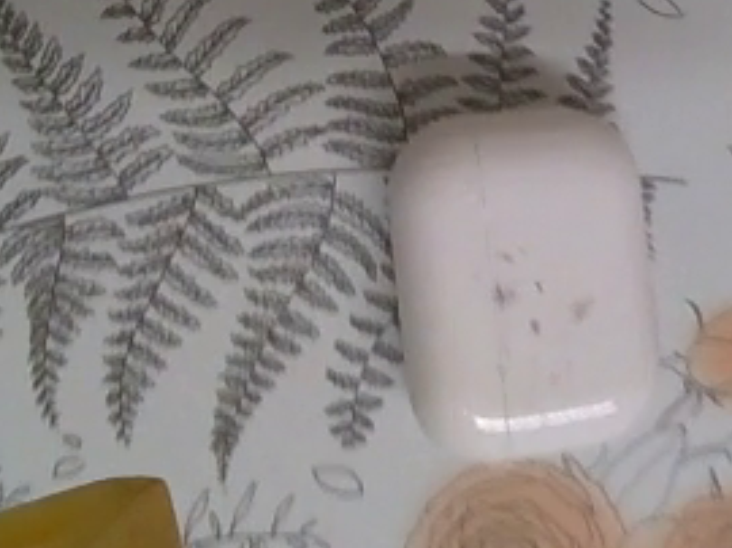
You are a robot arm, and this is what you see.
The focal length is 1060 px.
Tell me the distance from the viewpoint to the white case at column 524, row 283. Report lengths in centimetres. Approx. 17.6 cm
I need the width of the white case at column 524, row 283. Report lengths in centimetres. Approx. 4.3 cm
